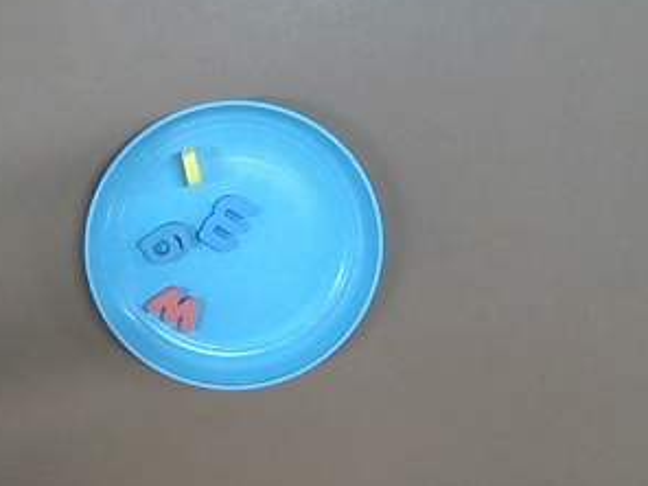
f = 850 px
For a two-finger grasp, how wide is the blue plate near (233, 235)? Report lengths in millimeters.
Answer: The width across the blue plate near (233, 235) works out to 197 mm.
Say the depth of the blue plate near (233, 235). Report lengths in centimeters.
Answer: The blue plate near (233, 235) appears at a camera distance of 57.9 cm.
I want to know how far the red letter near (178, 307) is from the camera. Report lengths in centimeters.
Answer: In this image, the depth of the red letter near (178, 307) is roughly 58.7 cm.
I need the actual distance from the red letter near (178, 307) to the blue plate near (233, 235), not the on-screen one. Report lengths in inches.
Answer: The estimated distance from the blue plate near (233, 235) to the red letter near (178, 307) is 2.5 in.
